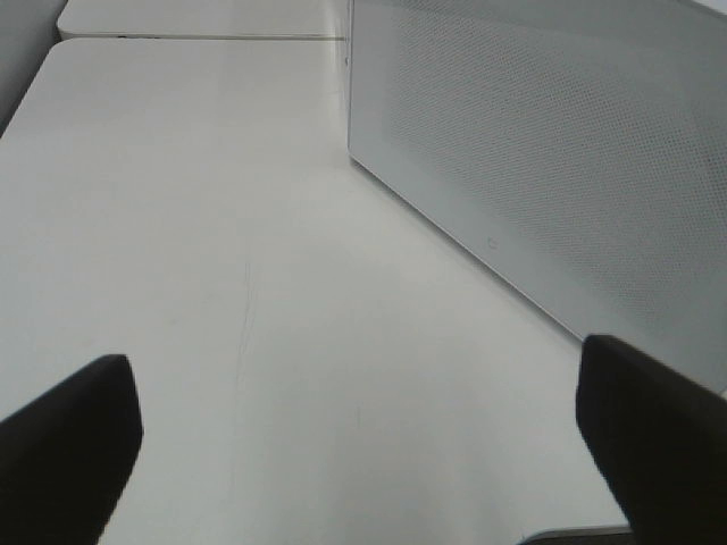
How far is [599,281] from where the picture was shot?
37.4cm

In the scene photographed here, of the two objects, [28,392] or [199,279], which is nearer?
[28,392]

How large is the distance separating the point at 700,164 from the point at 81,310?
423 millimetres

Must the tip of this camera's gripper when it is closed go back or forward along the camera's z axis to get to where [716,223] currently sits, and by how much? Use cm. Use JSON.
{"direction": "forward", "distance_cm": 17.1}

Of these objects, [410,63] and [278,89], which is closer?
[410,63]

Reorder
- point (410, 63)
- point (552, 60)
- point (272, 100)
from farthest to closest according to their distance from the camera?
1. point (272, 100)
2. point (410, 63)
3. point (552, 60)

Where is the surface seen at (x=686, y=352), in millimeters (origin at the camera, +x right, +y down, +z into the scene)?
(198, 64, 345)

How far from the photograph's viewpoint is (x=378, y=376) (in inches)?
15.93

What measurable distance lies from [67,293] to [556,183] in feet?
1.225

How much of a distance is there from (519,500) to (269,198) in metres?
0.323

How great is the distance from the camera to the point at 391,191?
53.4cm

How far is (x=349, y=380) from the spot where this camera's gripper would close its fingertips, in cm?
28.8

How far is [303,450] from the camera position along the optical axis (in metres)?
0.367

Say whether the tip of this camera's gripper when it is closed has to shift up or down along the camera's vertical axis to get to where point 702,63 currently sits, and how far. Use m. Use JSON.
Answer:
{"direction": "up", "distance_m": 0.118}

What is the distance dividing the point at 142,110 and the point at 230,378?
13.57 inches

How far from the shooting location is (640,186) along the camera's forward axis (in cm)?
31.8

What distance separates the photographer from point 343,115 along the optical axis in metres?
0.610

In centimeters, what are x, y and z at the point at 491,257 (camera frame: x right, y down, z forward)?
(10.6, 0.8, 45.9)

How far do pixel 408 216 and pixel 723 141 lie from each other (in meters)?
0.275

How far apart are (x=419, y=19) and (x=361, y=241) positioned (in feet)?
0.611

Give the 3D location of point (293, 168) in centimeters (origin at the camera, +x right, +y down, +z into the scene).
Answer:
(-6.7, -7.8, 55.1)

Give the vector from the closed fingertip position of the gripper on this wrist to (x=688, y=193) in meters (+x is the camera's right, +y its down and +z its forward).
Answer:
(0.172, -0.060, 0.176)

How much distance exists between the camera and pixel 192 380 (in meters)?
0.398

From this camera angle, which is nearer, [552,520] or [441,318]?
[552,520]

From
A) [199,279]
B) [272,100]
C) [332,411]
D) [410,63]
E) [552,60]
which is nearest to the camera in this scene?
[552,60]

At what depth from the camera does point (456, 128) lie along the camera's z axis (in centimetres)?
41.4

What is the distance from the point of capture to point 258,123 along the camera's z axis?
0.596m
